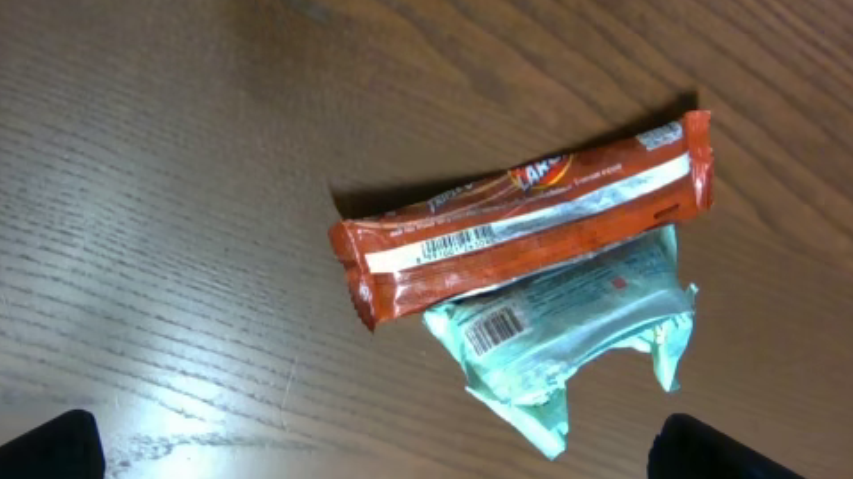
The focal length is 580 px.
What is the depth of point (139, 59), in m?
0.21
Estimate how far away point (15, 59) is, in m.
0.20
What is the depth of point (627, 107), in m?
0.26
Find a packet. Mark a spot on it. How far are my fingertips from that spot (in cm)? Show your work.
Where the fingertips would meet: at (367, 446), depth ≈ 9.5 cm
Packet: at (524, 332), depth ≈ 24.5 cm
Ahead = object depth − fingertip depth = 24.5 − 9.5 = 15.0 cm
Right of the fingertips ≈ 6.5 cm
Down from the fingertips ≈ 0.5 cm
Straight-line distance = √(ahead² + right² + down²) = √(15.0² + 6.5² + 0.5²) = 16.4 cm
